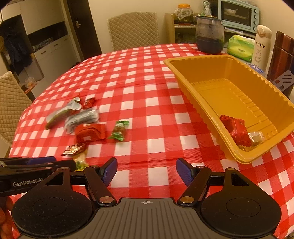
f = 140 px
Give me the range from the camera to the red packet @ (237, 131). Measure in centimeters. 17.4cm
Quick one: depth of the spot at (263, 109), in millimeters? 224mm
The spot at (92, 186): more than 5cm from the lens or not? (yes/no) Yes
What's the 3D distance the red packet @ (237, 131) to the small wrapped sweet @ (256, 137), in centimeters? 5.4cm
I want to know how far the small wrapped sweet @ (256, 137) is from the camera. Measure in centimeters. 18.2cm
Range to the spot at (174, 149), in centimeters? 20.8cm
